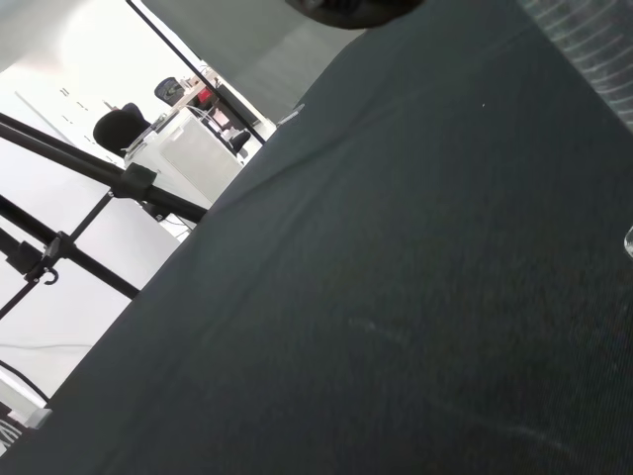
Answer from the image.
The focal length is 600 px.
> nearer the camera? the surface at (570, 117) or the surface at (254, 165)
the surface at (570, 117)
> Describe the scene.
A tilted view looks across a large, dark, mostly bare surface. Beyond its edge on the left is a bright white room with black poles, a black chair and some furniture. Parts of a clear ribbed object and a dark rounded object show at the top of the frame.
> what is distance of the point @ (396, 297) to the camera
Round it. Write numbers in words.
twenty-four centimetres
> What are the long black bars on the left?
They are poles joined by clamp-like fittings, apparently parts of stands.
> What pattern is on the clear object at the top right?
It has a series of evenly spaced ridges or lines across it.
